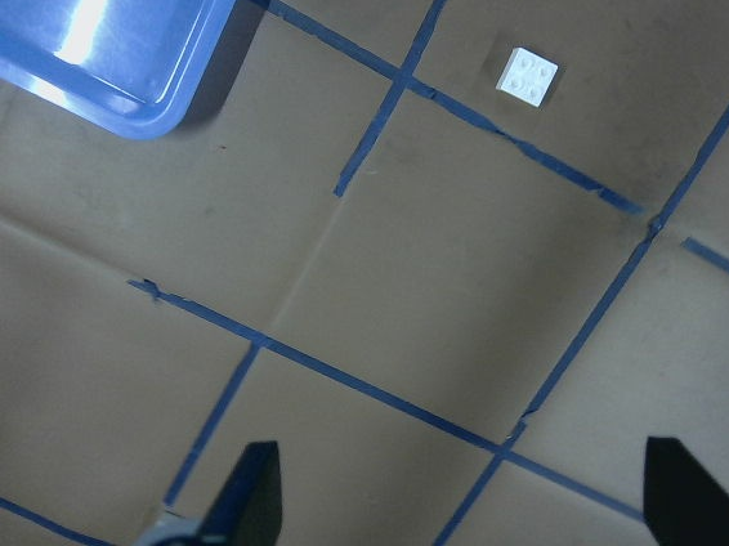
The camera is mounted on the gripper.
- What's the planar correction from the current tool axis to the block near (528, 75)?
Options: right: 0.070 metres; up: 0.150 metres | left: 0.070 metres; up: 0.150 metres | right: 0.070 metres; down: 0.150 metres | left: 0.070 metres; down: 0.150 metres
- right: 0.070 metres; up: 0.150 metres
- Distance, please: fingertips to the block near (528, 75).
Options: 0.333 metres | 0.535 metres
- 0.333 metres
